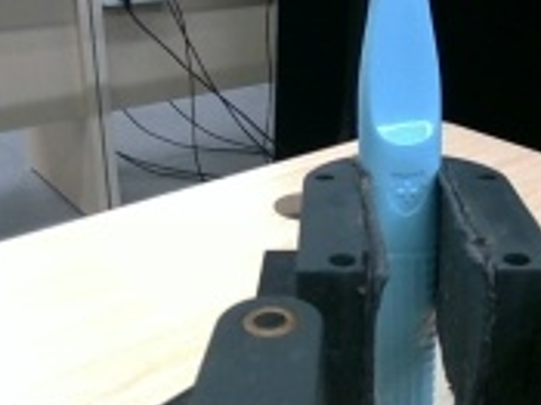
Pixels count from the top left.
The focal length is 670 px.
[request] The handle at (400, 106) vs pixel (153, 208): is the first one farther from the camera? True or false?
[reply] False.
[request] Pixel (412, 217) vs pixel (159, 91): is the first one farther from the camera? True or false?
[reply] False.
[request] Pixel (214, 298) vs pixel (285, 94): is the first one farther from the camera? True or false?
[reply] False.
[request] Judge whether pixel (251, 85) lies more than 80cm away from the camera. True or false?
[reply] True.
